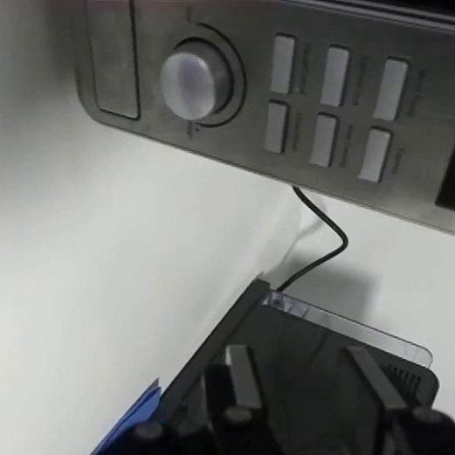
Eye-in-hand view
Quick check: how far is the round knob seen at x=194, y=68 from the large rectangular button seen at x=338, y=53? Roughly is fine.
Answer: 2 in
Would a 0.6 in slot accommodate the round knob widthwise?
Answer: no
